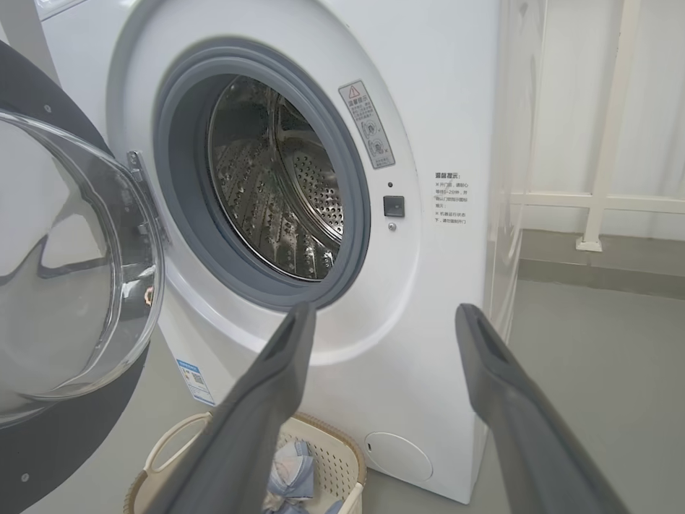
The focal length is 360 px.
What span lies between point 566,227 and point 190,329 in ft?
3.806

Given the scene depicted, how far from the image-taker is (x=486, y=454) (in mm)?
552

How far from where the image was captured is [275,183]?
82.8cm

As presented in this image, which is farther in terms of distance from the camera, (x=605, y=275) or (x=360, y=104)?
(x=605, y=275)

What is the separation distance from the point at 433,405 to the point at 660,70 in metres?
1.091

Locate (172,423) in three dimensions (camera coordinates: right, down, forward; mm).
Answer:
(-360, 351, 751)

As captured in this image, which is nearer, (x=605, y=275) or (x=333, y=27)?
(x=333, y=27)

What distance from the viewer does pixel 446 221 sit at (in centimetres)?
32.5

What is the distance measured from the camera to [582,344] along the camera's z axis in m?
0.784

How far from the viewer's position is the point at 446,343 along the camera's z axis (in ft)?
1.242

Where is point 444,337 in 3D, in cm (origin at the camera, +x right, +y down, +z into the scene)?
(11.1, 8.9, 37.6)

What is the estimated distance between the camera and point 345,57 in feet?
1.094

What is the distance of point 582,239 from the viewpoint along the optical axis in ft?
3.483

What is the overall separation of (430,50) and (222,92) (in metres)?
0.316

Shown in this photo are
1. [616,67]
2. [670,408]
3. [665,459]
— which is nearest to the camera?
[665,459]

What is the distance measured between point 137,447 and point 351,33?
0.811 m

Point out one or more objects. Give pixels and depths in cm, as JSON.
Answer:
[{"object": "white railing", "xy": [606, 126], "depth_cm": 93.3}]

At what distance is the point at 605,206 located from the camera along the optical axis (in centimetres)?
101.1
